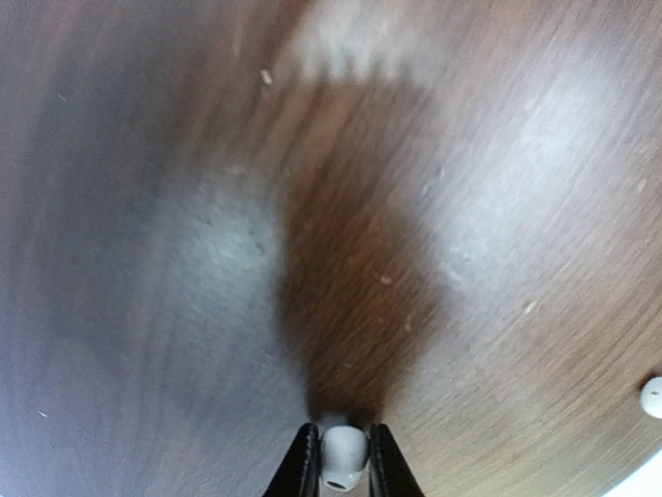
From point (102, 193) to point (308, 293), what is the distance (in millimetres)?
55

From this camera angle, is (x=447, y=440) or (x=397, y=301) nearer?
(x=397, y=301)

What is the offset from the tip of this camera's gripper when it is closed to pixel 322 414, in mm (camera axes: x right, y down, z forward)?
(-6, -8, 2)

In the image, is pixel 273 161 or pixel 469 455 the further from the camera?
pixel 469 455

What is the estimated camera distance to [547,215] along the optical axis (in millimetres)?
68

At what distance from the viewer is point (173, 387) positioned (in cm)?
9.3

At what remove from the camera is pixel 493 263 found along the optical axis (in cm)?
7.3

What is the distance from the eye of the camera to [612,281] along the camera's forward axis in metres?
0.074

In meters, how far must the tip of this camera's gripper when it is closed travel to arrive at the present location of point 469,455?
0.048

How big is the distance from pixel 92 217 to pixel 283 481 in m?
0.076

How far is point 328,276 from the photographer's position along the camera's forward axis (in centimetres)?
7.5

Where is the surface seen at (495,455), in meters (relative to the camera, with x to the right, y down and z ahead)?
(0.057, 0.071, 0.104)

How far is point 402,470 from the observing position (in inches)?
2.65

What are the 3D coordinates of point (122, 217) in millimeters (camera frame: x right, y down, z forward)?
(-51, -10, 71)

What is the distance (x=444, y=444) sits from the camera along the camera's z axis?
0.101m

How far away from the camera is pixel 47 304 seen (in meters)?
0.083

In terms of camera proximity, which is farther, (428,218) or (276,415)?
(276,415)

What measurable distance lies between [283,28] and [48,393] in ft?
0.519

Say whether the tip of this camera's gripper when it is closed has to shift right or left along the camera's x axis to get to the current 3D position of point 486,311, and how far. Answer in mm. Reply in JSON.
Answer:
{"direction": "right", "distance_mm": 34}

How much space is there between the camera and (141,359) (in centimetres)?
8.9

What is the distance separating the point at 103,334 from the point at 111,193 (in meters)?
0.045

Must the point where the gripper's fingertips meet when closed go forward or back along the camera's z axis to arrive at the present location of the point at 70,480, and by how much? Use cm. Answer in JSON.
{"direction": "forward", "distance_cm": 5.1}

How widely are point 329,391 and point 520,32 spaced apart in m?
0.097

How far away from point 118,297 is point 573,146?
0.116m

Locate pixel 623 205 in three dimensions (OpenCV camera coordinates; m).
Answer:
(0.069, -0.013, 0.065)
